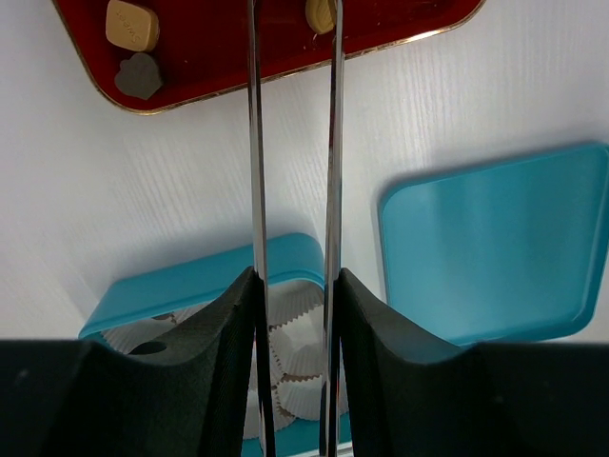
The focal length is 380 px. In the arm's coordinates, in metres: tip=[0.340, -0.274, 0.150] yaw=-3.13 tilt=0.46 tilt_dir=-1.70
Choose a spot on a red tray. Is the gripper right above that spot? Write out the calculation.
Red tray: at (200, 52)
Spot straight below the gripper: (285, 179)
Gap right in the image: about -0.052 m
Gap up in the image: about 0.084 m
Image right, in the arm's axes = (cos(yaw), sin(yaw)) = (cos(-3.13), sin(-3.13)) = (-1.000, -0.012)
Image up, in the arm's axes = (-sin(yaw), cos(yaw)) = (0.012, -1.000)
Move = gap right * image right + gap up * image up = -0.052 * (-1.000, -0.012) + 0.084 * (0.012, -1.000) = (0.053, -0.083) m
Target = tip + move = (0.340, -0.274) + (0.053, -0.083) = (0.393, -0.357) m
Distance to move = sqrt(0.053^2 + (-0.083)^2) = 0.098 m
Lined up (within 0.02 m)? 0.098 >= 0.02, so no
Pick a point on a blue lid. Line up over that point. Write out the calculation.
Blue lid: at (496, 249)
Spot straight below the gripper: (285, 179)
Gap right in the image: about 0.175 m
Gap up in the image: about -0.063 m
Image right, in the arm's axes = (cos(yaw), sin(yaw)) = (cos(-3.13), sin(-3.13)) = (-1.000, -0.012)
Image up, in the arm's axes = (-sin(yaw), cos(yaw)) = (0.012, -1.000)
Move = gap right * image right + gap up * image up = 0.175 * (-1.000, -0.012) + (-0.063) * (0.012, -1.000) = (-0.176, 0.061) m
Target = tip + move = (0.340, -0.274) + (-0.176, 0.061) = (0.164, -0.213) m
Distance to move = sqrt((-0.176)^2 + 0.061^2) = 0.186 m
Already lined up (within 0.02 m)? 0.186 >= 0.02, so no
